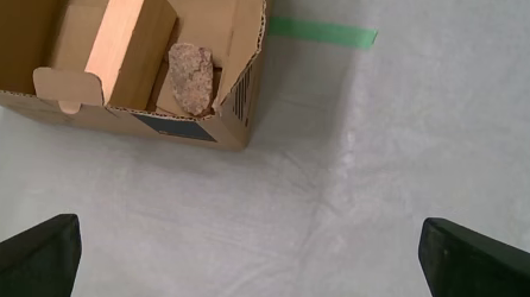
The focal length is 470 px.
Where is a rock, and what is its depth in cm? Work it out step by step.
Pixel: (191, 63)
Edges: (171, 79), (213, 79)
Size in pixels = 213 - 171 = 42 px
Real size ≈ 3.8 cm
Distance = focal length × real size / size in pixels = 470 × 3.8 / 42 = 42.5 cm
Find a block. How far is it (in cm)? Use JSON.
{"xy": [130, 43], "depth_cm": 38.6}
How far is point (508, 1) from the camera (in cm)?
37.8
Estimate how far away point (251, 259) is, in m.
0.384
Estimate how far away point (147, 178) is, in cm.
42.6
